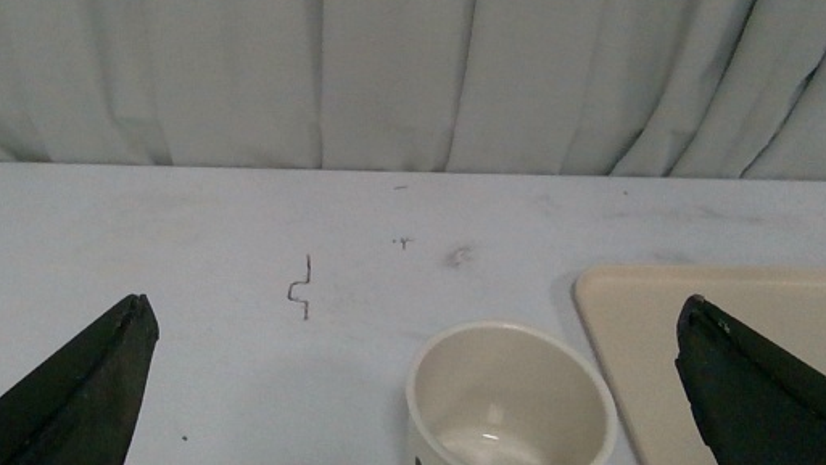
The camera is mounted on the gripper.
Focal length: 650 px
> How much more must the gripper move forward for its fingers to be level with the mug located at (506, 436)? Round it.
0.17 m.
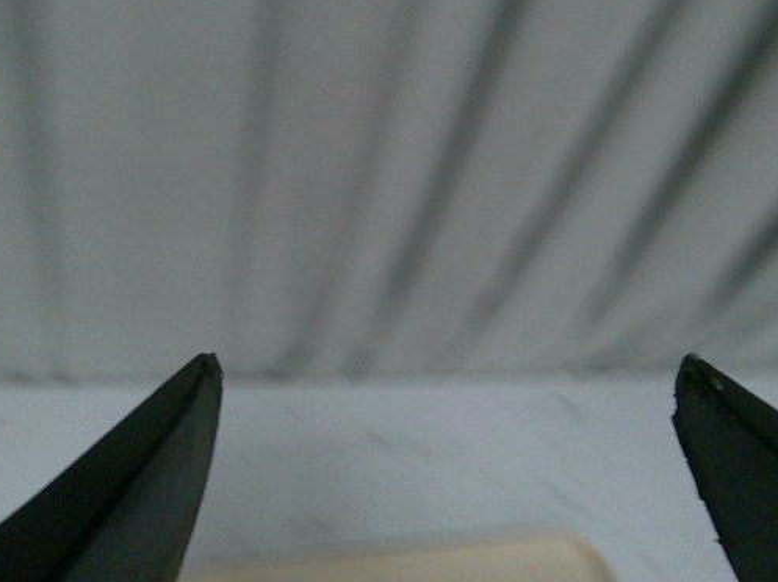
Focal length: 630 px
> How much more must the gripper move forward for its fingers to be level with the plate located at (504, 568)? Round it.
0.16 m.
